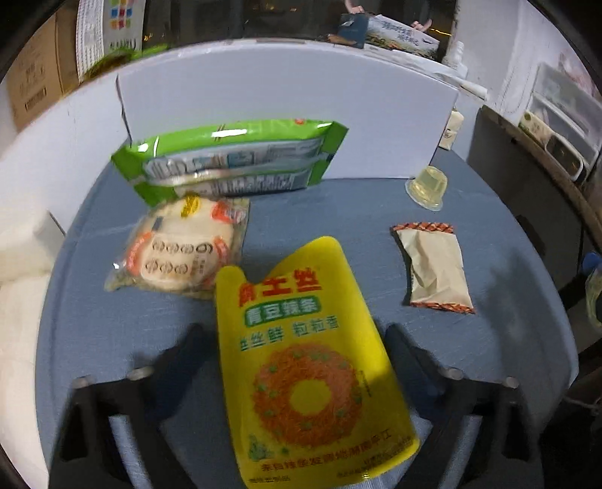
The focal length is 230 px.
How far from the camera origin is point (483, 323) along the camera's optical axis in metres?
0.130

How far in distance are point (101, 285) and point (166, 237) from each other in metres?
0.069

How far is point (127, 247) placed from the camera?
0.124 m

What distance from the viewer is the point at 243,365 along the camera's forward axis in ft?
0.302

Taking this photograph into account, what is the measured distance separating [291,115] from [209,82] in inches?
2.49

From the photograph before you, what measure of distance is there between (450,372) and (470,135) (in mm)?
727

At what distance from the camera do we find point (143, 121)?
0.361 ft

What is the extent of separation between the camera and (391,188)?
207 millimetres

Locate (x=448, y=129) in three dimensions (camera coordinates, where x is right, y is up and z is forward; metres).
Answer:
(0.249, 0.214, 0.273)

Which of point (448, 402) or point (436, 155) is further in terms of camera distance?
point (436, 155)

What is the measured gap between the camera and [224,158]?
0.127 metres

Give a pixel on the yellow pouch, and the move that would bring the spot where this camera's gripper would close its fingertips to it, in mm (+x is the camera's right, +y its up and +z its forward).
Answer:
(301, 361), offset (2, -7, -42)

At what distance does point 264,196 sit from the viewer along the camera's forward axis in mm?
182

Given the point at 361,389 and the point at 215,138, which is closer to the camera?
the point at 361,389

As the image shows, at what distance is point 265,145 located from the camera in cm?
12.5

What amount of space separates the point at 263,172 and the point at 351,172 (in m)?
0.092

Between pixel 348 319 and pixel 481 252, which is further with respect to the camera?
pixel 481 252

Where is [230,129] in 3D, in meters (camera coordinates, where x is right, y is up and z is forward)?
(-0.039, 0.077, 0.115)
